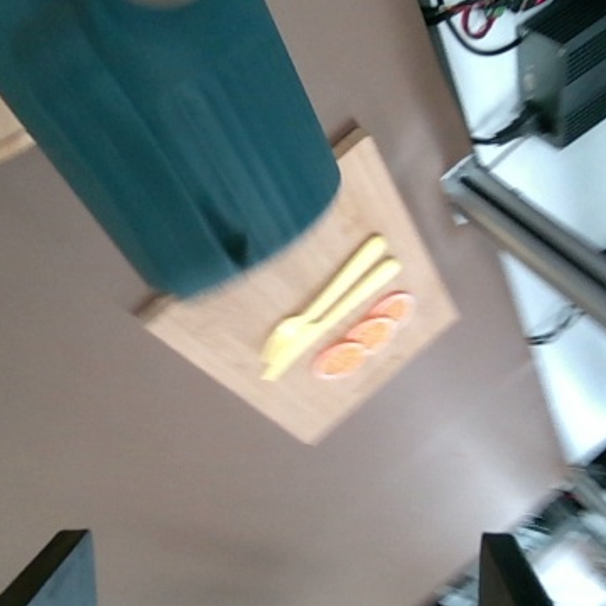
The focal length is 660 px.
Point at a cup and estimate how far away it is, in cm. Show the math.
Location: (147, 122)
Endpoints: (57, 168), (266, 7)
Apparent span = √((266 - 57)² + (168 - 7)²) = 264 px
Real span ≈ 6.4 cm
Depth = focal length · real span / apparent span = 660 · 6.4 / 264 = 16.0 cm
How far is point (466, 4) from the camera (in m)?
0.501
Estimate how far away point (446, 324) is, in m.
0.801
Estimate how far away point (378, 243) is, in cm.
61.4
